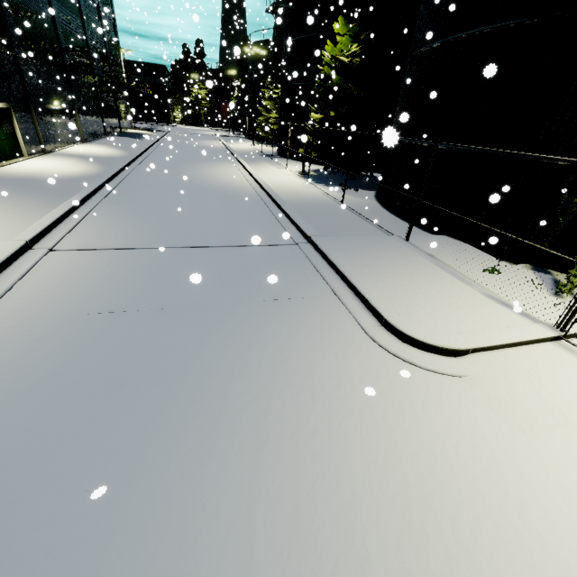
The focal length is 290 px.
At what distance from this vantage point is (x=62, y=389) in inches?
150

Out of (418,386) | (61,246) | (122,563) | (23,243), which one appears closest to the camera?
(122,563)

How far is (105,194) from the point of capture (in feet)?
39.2

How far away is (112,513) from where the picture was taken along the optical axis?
2721 mm

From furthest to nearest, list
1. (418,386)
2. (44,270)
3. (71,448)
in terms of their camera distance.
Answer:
1. (44,270)
2. (418,386)
3. (71,448)

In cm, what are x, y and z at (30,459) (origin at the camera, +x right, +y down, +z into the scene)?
(-274, 181, 306)

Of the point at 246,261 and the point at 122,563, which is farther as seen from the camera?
the point at 246,261

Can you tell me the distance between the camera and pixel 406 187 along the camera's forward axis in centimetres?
918

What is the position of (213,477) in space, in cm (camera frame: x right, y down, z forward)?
(-80, 200, 306)

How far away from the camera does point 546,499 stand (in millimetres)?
3152

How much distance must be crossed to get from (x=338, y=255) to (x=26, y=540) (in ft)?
23.5

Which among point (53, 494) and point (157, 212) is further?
point (157, 212)

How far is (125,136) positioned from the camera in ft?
110

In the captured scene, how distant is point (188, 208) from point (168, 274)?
562cm

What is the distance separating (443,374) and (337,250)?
4.51 metres

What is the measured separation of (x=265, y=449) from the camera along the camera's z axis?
3.37 meters

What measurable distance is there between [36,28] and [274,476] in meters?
29.9

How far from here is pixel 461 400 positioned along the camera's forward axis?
4250 mm

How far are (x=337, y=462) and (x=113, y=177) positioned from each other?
16.4 metres

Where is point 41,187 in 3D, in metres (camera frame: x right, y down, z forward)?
(-10.88, -4.44, 12.73)

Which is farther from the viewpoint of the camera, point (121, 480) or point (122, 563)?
point (121, 480)

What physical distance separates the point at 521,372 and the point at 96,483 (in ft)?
19.8

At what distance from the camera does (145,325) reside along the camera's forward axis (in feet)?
16.8
